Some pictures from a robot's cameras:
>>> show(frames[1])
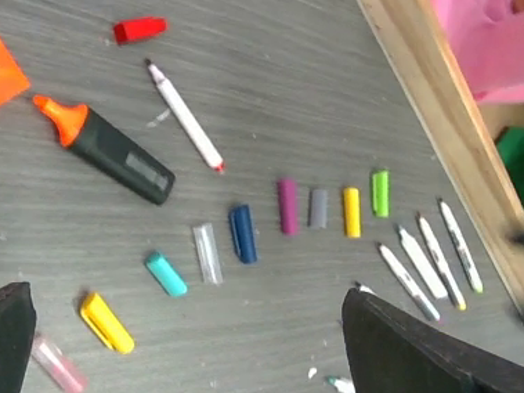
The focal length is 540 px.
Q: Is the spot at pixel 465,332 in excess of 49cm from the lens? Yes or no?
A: Yes
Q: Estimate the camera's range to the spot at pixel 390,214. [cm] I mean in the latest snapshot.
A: 52.9cm
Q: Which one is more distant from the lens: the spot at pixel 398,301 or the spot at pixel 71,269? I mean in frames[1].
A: The spot at pixel 398,301
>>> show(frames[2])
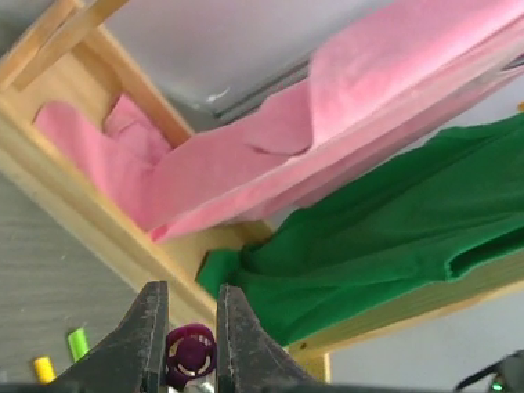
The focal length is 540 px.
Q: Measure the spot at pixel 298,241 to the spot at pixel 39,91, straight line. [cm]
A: 37.5cm
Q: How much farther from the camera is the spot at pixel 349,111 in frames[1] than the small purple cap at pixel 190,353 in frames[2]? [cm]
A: 37.0cm
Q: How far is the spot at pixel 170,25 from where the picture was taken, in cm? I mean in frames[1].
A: 35.8cm
